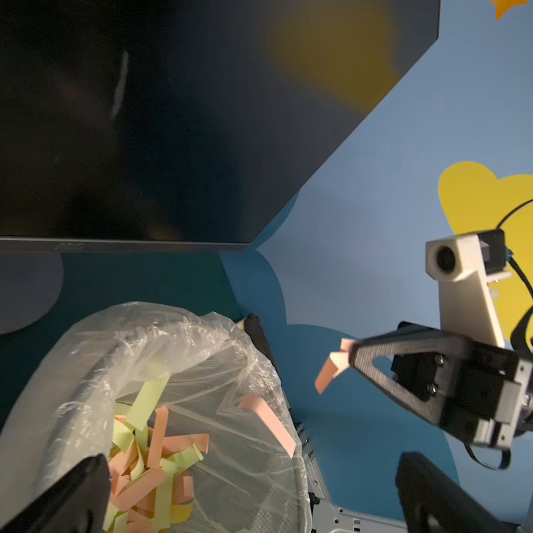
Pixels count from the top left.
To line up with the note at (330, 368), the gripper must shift right.
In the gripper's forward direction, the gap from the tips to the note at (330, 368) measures 4 in.
